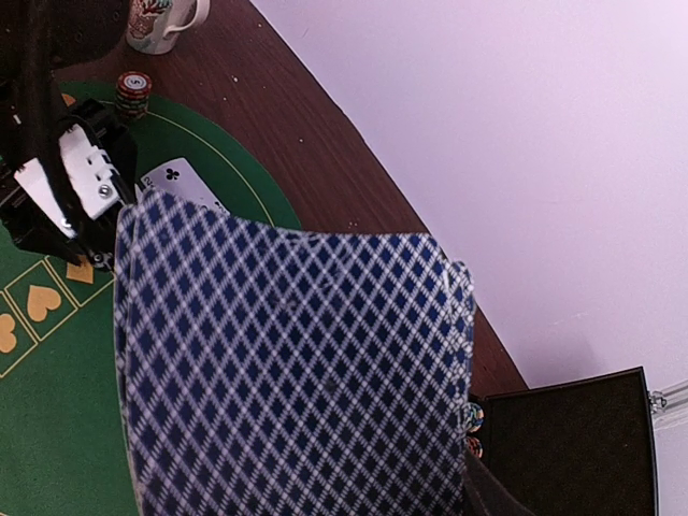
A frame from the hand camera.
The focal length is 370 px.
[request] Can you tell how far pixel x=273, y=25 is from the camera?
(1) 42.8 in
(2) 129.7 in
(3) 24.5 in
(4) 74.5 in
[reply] 3
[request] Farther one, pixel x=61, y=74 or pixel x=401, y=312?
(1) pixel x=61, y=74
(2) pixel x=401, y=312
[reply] 1
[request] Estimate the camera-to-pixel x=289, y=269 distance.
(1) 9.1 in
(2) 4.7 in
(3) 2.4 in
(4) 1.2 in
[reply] 3
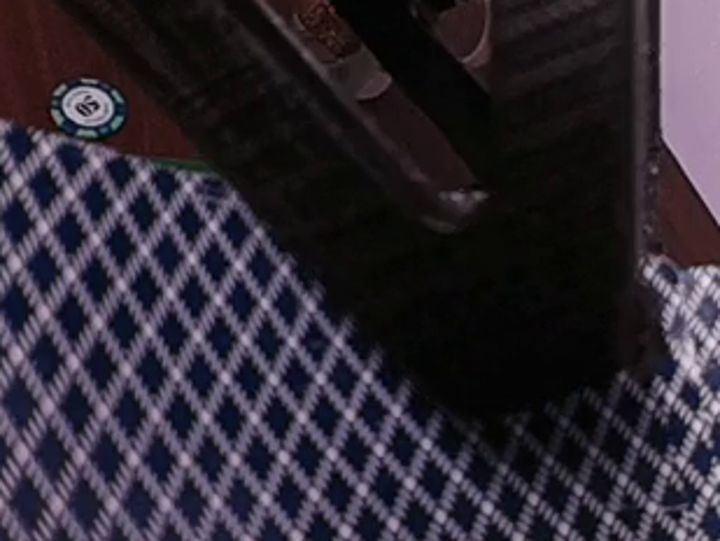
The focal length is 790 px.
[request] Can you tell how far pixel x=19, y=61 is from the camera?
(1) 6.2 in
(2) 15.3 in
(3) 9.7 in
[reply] 2
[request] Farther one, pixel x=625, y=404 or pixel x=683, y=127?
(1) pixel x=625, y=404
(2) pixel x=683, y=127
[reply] 2
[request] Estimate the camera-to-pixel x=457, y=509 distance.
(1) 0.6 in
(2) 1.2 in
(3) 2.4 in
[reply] 3
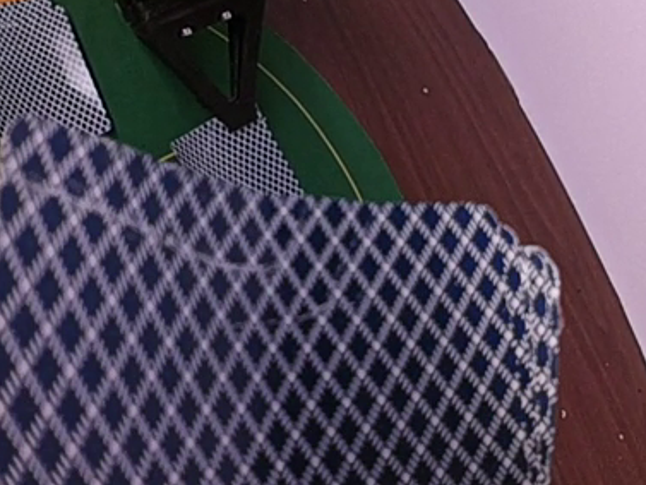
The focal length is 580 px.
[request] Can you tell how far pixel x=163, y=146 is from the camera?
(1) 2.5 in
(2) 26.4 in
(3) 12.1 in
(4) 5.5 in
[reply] 3
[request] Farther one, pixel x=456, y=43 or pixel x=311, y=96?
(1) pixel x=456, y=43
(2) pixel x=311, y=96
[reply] 1
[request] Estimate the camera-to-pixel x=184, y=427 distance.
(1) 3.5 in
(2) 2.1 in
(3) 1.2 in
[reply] 2
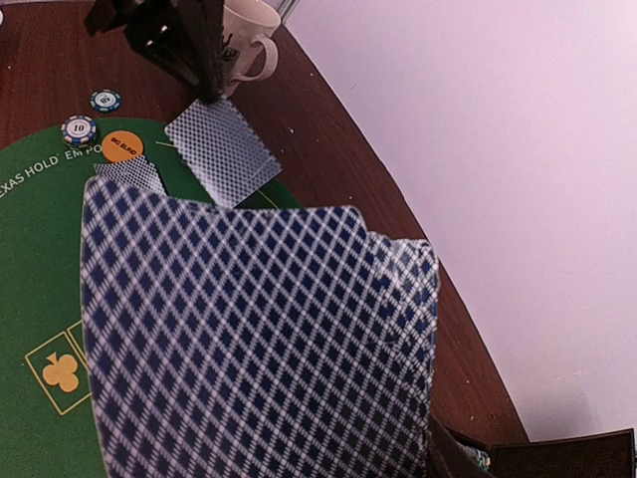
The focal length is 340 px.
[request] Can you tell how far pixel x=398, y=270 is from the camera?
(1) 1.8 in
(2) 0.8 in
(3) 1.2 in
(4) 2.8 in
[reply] 4
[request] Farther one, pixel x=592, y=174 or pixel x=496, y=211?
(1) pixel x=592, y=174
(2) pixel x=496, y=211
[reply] 2
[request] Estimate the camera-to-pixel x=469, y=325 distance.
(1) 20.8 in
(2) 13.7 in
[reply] 1
